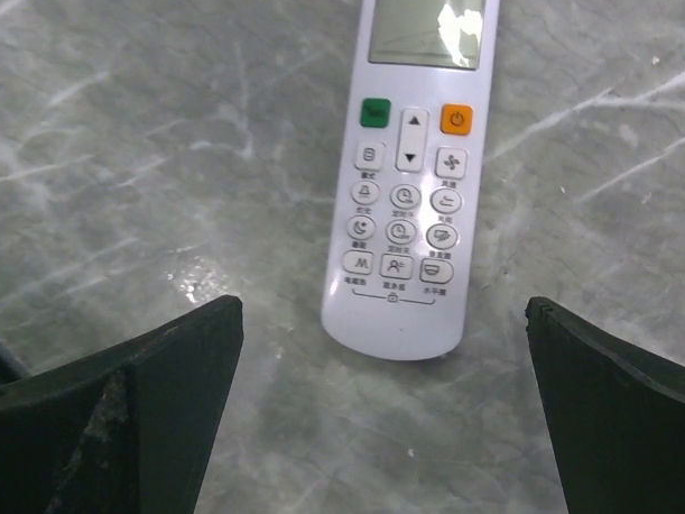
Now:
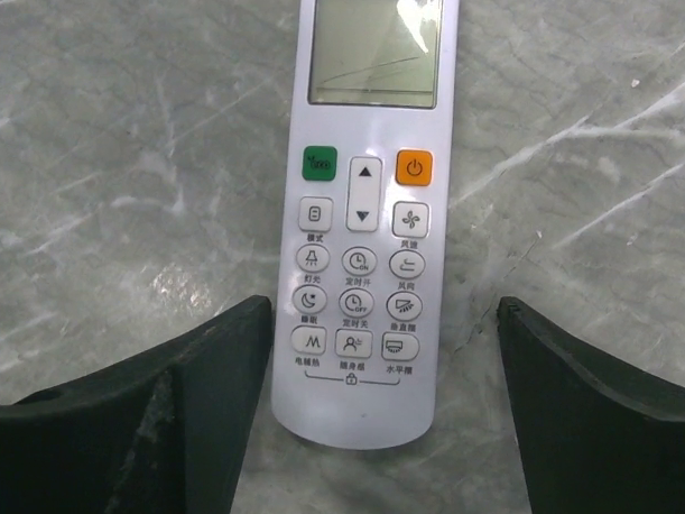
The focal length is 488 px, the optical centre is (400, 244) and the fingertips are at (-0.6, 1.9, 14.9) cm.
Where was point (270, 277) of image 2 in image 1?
[323, 216]
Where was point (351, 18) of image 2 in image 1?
out of view
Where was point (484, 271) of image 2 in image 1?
[512, 219]
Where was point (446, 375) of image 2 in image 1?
[474, 309]
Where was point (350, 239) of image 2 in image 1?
[398, 177]
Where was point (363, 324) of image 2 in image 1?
[406, 251]
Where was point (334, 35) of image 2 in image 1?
[393, 6]
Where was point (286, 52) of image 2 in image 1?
[348, 22]
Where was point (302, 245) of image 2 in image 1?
[356, 181]
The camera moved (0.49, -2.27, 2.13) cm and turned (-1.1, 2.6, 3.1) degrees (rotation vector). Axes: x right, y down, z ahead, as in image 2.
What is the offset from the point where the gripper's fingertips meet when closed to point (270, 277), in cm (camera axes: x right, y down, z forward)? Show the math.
Same point in image 1: (323, 216)
Lens distortion: small
With the camera's turn undone = (323, 216) rotated by (1.1, -2.6, -3.1) degrees = (298, 211)
Parallax in y = 211 - 277 = -66 px
Pixels from centre = 211 - 244 = -33 px
Depth = (focal length * move down - pixels from centre * move ahead) / parallax = (488 * (-2.27) - (-33) * 2.13) / (-66) = (-1107.76 - (-70.29)) / (-66) = -1037.47 / (-66) = 15.7 cm
Right of the camera = (x - centre x) * depth / focal length = (270 - 400) * 15.7 / 488 = -4.2 cm
Down from the camera = (y - centre y) * depth / focal length = (277 - 244) * 15.7 / 488 = 1.1 cm
Offset = (right, down, depth) - fingertips = (-4.2, 1.1, 15.7) - (-0.6, 1.9, 14.9) = (-3.6, -0.8, 0.8) cm
Between the fingers? maybe
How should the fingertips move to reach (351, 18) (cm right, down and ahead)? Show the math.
Same point in image 1: out of view, so can't triangulate
Depth: about 14.0 cm
Right of the camera = (x - centre x) * depth / focal length = (351 - 400) * 14.0 / 488 = -1.4 cm
Down from the camera = (y - centre y) * depth / focal length = (18 - 244) * 14.0 / 488 = -6.5 cm
Offset = (right, down, depth) - fingertips = (-1.4, -6.5, 14.0) - (-0.6, 1.9, 14.9) = (-0.8, -8.4, -0.9) cm
Between the fingers? no
